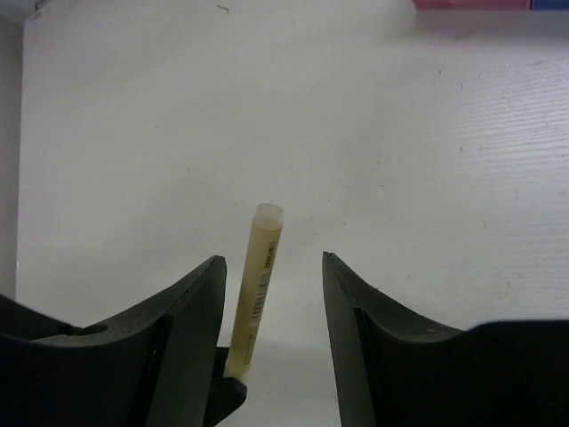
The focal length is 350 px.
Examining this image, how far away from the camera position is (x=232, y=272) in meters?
0.346

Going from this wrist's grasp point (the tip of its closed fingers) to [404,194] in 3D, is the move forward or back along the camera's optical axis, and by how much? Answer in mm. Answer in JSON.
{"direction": "forward", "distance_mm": 110}

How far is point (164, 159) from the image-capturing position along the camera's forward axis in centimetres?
40.9

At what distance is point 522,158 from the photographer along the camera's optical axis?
0.220m

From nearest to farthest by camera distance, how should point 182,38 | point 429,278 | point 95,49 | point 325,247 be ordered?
point 429,278
point 325,247
point 182,38
point 95,49

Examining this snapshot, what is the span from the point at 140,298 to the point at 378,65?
36.4cm

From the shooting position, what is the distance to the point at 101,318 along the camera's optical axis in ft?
1.537

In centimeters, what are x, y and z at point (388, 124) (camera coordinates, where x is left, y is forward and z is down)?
(-7.8, 26.8, -7.0)

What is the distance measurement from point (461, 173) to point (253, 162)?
182 mm

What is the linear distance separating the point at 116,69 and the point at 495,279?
503mm

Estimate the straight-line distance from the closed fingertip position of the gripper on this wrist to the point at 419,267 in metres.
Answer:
0.144

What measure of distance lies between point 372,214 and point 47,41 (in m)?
0.646

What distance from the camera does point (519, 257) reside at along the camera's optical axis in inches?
8.60

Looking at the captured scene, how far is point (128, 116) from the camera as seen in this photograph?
45.3 centimetres

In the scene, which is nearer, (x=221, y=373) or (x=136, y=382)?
(x=136, y=382)

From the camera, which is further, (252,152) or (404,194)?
(252,152)

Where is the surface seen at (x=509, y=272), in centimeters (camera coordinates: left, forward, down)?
(-14.2, 22.1, 3.6)

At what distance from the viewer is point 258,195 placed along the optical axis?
13.09 inches

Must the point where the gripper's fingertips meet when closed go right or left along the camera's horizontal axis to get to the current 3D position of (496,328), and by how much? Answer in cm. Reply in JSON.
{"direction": "right", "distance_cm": 2.5}

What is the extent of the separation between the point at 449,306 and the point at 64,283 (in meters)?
0.533

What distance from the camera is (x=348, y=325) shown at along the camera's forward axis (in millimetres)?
88

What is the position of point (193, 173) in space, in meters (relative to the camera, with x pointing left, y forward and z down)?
(0.101, 0.382, -0.047)

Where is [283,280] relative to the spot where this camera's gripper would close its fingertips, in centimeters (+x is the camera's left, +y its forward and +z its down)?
(-0.2, 16.4, 3.8)

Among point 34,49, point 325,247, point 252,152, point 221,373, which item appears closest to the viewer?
point 221,373

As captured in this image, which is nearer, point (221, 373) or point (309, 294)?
point (221, 373)

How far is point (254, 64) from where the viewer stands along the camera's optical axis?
0.342 meters

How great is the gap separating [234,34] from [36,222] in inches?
18.86
